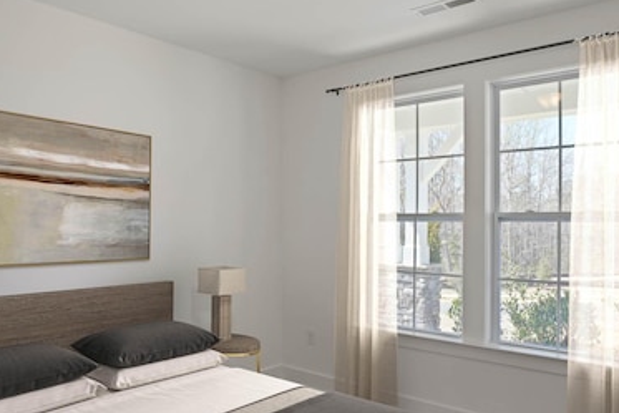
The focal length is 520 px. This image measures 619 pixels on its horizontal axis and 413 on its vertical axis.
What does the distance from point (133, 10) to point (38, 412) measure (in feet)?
7.53

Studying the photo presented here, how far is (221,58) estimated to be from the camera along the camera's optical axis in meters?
4.17

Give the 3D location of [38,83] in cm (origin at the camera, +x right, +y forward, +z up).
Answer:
(-157, 314, 71)

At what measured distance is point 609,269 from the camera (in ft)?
9.30

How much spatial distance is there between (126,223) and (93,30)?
1.24 meters

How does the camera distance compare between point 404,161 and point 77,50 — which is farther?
point 404,161

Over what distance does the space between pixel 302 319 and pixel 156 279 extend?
1.35m

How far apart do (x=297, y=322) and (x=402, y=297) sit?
1034mm

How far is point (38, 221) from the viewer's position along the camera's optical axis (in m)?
3.10

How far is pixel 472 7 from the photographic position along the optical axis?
311cm

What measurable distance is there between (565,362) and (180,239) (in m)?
2.71

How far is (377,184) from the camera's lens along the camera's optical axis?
3.89m

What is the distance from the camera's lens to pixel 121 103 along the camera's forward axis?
3533 millimetres

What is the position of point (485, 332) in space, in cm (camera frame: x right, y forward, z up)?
(119, 340, -85)

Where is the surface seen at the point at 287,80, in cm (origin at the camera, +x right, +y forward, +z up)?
(-18, 467, 112)

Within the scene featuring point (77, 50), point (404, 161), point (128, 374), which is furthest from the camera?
point (404, 161)

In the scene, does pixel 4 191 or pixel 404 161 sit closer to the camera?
pixel 4 191

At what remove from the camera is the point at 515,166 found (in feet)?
11.1

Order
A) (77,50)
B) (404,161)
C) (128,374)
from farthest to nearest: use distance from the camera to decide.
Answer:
(404,161) > (77,50) > (128,374)

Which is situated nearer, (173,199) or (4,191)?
(4,191)

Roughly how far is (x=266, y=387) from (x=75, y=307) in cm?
130

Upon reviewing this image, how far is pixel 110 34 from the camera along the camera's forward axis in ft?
11.4

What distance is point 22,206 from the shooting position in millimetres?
3029
